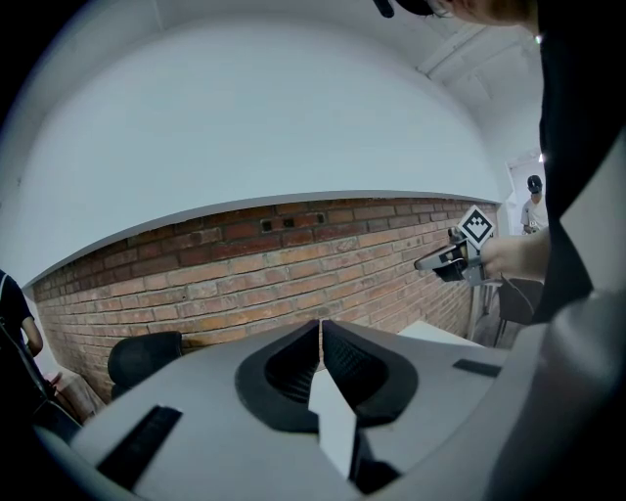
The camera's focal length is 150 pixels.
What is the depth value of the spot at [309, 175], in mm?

382 millimetres

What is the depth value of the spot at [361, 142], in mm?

433 millimetres

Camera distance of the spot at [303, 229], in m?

0.527 metres

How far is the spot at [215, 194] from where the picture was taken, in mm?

314 millimetres

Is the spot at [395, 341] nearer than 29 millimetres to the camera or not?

nope

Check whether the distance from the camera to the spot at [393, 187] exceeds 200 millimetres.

yep

